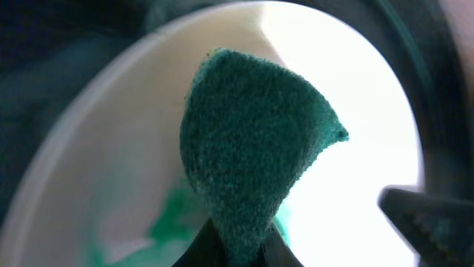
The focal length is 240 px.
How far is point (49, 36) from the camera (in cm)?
6.9
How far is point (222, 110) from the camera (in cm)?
7.3
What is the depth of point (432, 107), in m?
0.181
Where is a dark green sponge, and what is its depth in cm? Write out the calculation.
Location: (261, 124)
Opposite edges: (200, 197), (295, 74)
Span in the image = sqrt((295 - 200)^2 + (197 - 74)^2) = 155 px
Actual span: about 4.8 cm
Distance from the camera = focal length * actual span / span in the image = 240 * 4.8 / 155 = 7.4 cm
